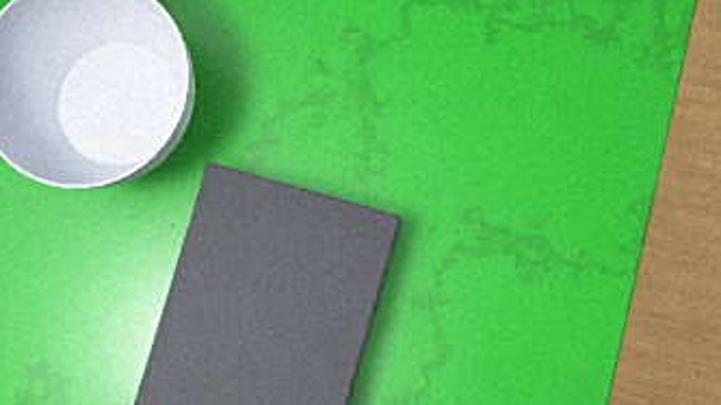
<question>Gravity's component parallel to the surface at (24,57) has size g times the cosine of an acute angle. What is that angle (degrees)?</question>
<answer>22°.</answer>
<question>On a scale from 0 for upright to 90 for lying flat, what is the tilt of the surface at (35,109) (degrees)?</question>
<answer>30°.</answer>
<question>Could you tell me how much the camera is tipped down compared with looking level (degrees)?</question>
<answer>81°.</answer>
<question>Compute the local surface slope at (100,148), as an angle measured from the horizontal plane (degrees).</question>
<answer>1°.</answer>
